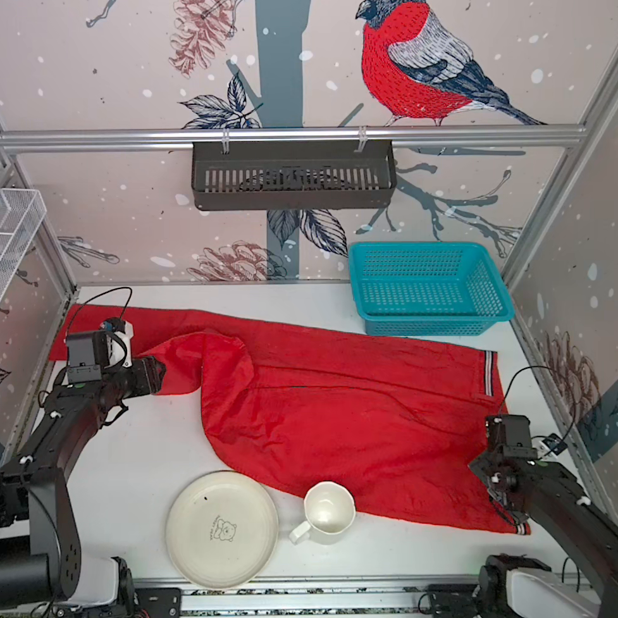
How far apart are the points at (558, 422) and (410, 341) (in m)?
0.35
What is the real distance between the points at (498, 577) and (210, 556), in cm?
45.6
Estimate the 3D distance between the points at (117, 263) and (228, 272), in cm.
30.3
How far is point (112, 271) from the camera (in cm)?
127.5
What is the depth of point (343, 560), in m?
0.80
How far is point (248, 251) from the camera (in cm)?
123.0
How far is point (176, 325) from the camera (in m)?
1.15
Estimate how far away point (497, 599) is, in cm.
66.8
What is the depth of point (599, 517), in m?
0.53
